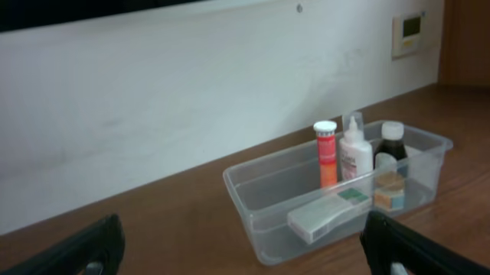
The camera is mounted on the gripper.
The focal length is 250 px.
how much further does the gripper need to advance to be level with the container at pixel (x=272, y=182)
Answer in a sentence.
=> The axial distance from the jaws to the container at pixel (x=272, y=182) is 0.285 m.
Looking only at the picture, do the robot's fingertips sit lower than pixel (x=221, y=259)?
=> No.
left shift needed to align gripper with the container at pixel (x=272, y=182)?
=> no
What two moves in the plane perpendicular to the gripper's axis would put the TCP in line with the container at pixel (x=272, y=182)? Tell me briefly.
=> Shift 0.047 m right and 0.190 m down.
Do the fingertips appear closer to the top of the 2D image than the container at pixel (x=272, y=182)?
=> No.
